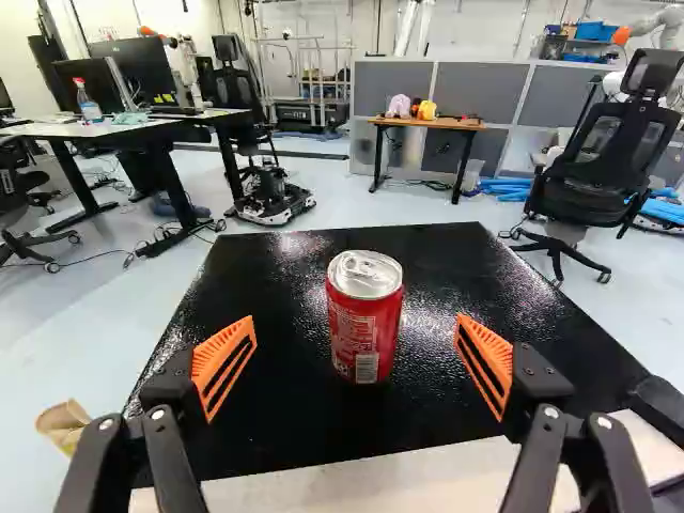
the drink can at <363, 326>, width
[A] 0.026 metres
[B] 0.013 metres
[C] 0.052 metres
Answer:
[C]
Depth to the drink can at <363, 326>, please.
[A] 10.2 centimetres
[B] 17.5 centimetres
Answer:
[B]
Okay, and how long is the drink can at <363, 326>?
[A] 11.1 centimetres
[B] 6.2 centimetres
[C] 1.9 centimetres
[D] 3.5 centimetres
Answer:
[A]
